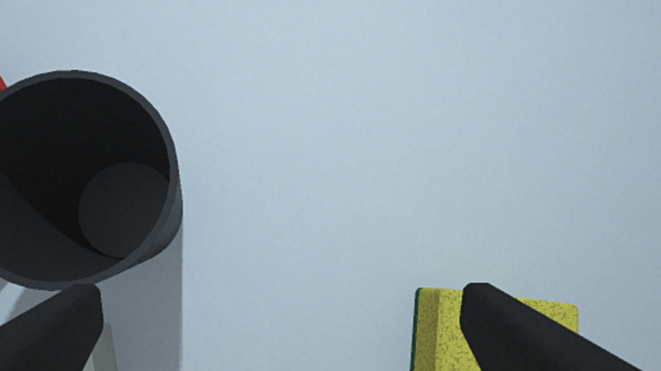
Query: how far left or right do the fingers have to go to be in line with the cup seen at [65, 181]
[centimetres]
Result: left 10.5 centimetres
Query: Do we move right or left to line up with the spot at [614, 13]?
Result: right
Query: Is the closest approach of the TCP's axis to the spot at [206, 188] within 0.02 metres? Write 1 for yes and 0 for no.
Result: 0
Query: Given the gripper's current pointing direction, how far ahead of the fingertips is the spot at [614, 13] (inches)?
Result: 8.0 inches
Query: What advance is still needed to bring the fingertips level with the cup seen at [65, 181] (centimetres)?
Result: 12.3 centimetres
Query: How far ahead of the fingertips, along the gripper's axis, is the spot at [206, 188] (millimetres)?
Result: 145 millimetres
